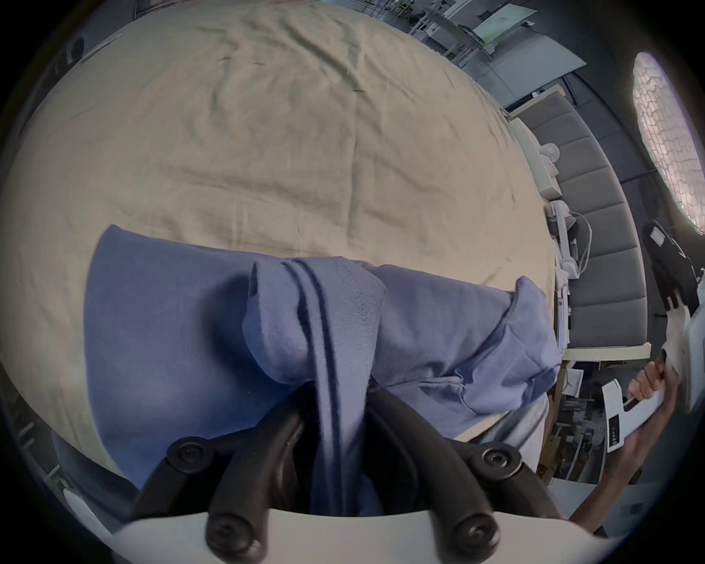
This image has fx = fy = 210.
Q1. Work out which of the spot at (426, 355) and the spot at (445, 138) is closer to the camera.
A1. the spot at (426, 355)

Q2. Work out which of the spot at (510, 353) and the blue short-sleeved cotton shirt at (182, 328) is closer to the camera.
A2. the blue short-sleeved cotton shirt at (182, 328)

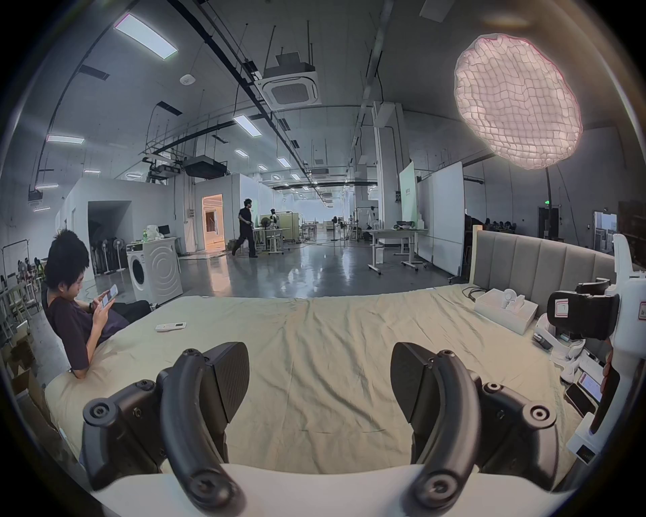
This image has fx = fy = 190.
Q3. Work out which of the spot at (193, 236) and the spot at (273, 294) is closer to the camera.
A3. the spot at (273, 294)

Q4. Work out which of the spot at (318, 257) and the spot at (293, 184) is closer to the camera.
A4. the spot at (318, 257)

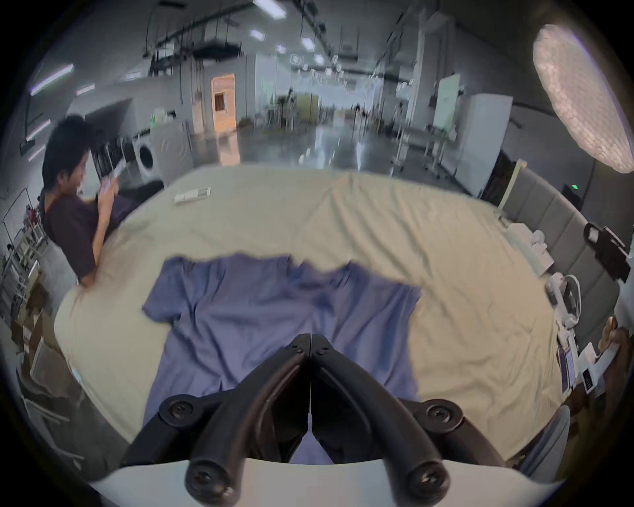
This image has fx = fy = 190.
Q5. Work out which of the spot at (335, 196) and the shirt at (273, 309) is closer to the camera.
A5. the shirt at (273, 309)

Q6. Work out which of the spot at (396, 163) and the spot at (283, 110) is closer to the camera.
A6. the spot at (396, 163)

